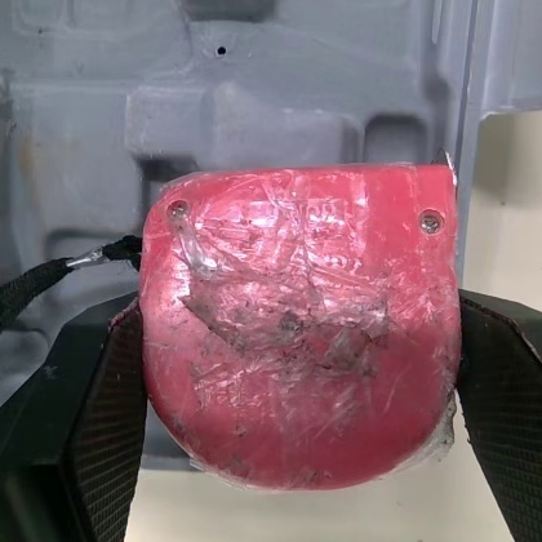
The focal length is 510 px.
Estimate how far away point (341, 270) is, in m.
0.085
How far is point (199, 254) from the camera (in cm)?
8.8
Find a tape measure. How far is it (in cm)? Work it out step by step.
Location: (298, 328)
Opposite edges: (294, 170), (306, 490)
Apparent span = √((306 − 294)² + (490 − 170)²) = 320 px
Real span ≈ 5.4 cm
Distance = focal length × real span / apparent span = 510 × 5.4 / 320 = 8.6 cm
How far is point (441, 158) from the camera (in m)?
0.103
